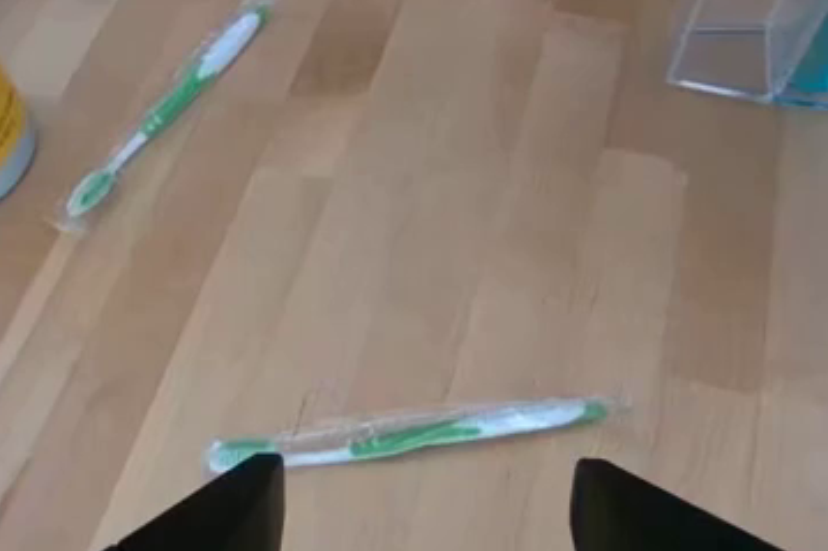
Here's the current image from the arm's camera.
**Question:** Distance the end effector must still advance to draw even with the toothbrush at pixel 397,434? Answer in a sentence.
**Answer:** Along the gripper's pointing direction, the toothbrush at pixel 397,434 lies ahead of the fingertips by 22.1 cm.

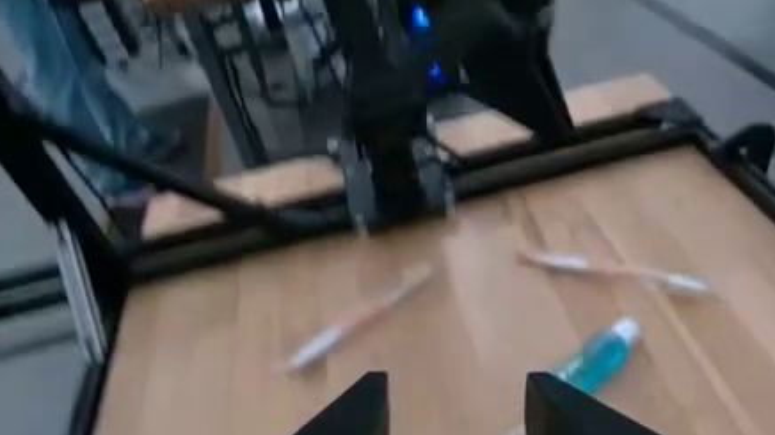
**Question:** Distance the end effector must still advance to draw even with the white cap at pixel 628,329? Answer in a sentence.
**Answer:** Along the gripper's pointing direction, the white cap at pixel 628,329 lies ahead of the fingertips by 37.1 cm.

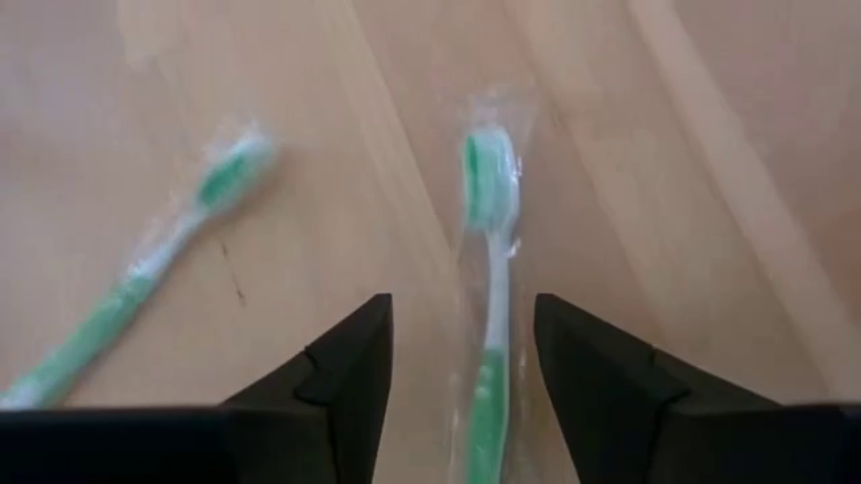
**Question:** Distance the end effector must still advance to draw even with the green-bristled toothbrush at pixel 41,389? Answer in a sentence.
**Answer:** Along the gripper's pointing direction, the green-bristled toothbrush at pixel 41,389 lies ahead of the fingertips by 3.0 cm.

